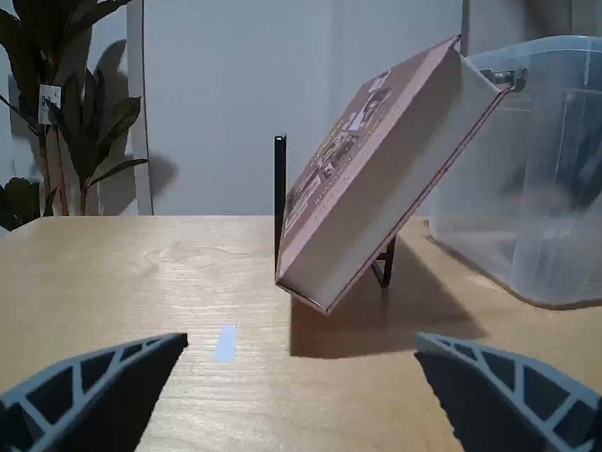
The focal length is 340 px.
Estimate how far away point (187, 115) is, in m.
1.419
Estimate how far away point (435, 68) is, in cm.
17.0
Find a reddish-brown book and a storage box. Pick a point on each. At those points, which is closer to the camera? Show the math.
Reddish-brown book: pixel (411, 120), depth ≈ 17.8 cm
Storage box: pixel (587, 193), depth ≈ 25.1 cm
Compare the depths: 17.8 < 25.1
Closer: reddish-brown book
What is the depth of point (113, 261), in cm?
37.7
